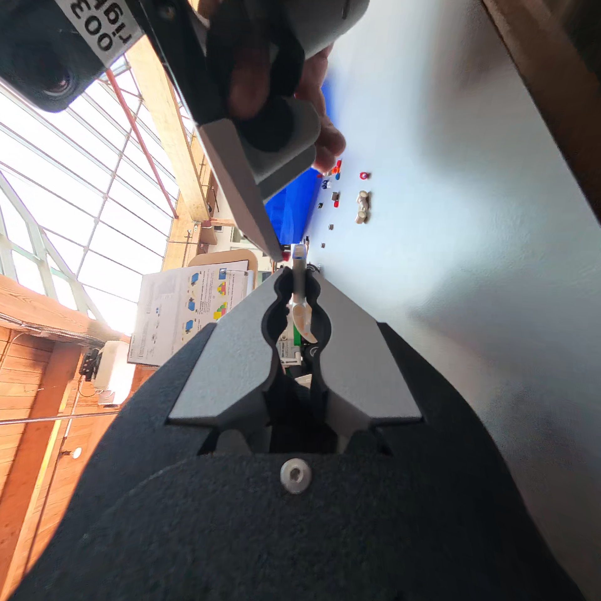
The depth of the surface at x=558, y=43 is 2.9 inches.
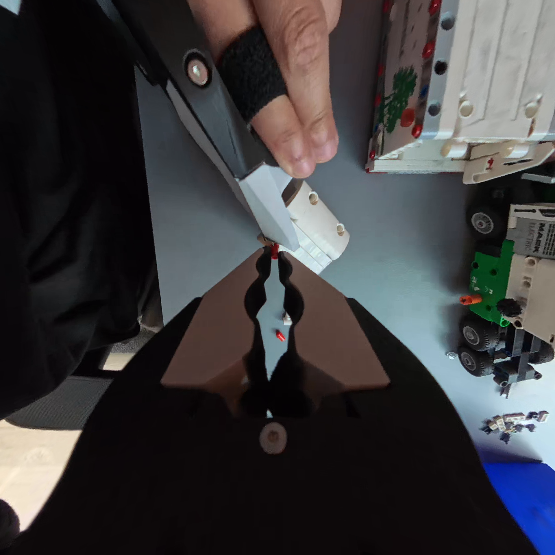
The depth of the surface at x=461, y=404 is 11.0 inches.
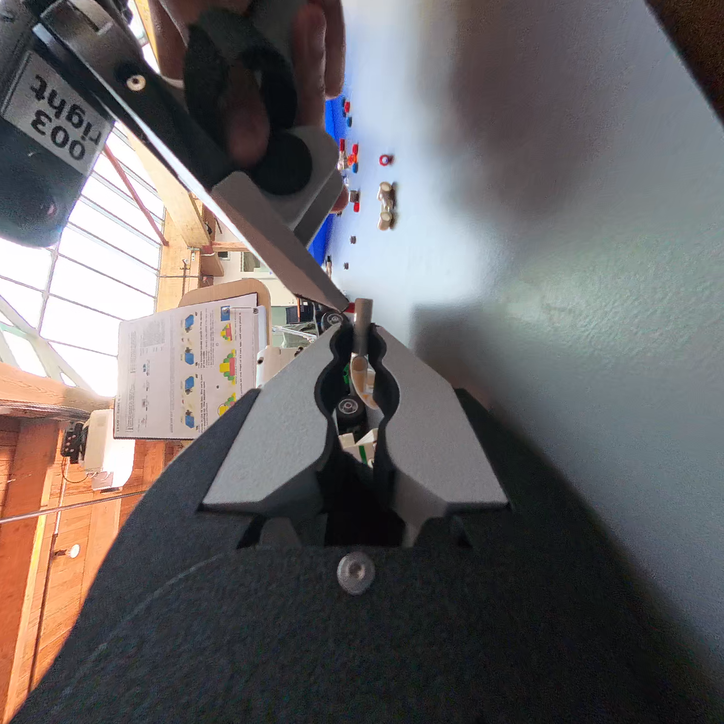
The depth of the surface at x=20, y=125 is 5.1 inches.
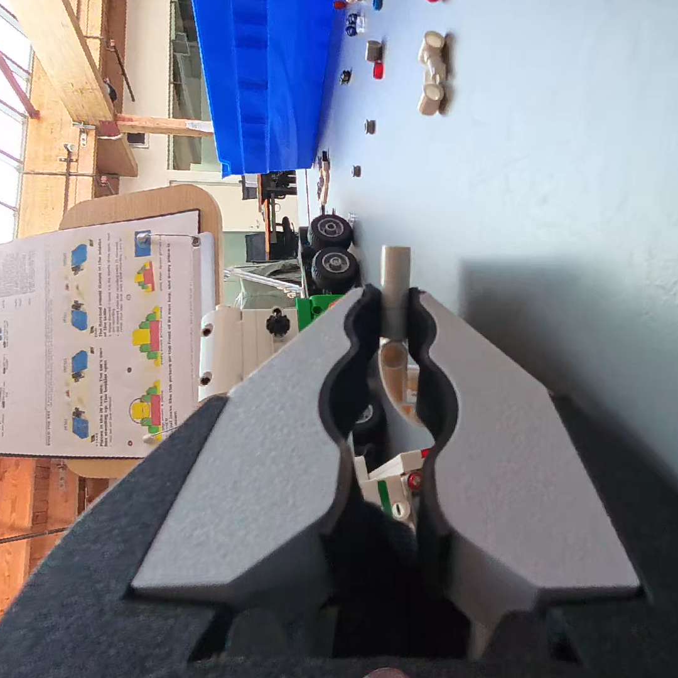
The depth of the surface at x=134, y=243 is 25.2 inches.
